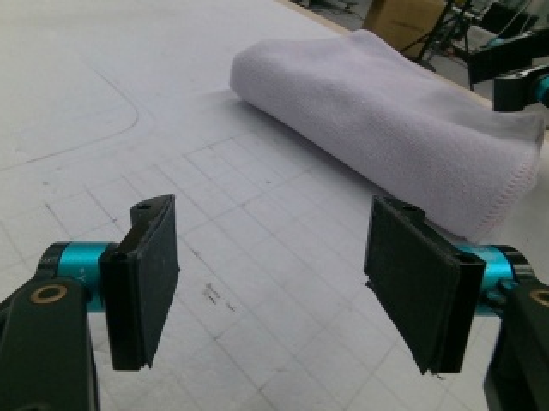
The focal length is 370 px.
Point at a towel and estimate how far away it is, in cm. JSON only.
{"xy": [446, 153], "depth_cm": 19.1}
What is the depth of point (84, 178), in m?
0.184
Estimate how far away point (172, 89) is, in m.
0.267
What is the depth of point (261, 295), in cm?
15.8
